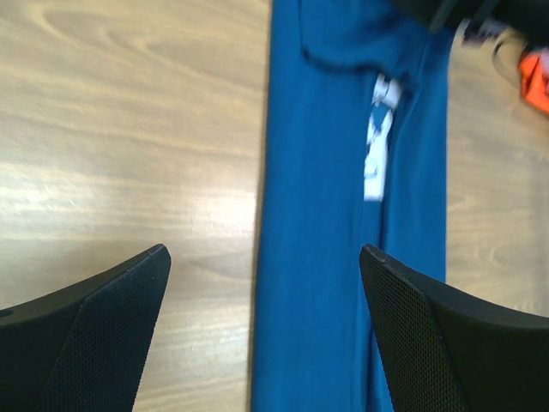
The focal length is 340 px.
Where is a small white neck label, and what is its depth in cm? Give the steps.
Position in the image: (388, 92)
Edges: (369, 200), (389, 80)
Span in the image = sqrt((389 - 369)^2 + (200 - 80)^2) = 122 px
True span: about 12.1 cm
Distance from the camera = focal length * true span / span in the image = 340 * 12.1 / 122 = 33.7 cm
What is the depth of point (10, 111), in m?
0.185
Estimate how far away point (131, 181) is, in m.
0.214
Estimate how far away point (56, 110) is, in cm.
19.5
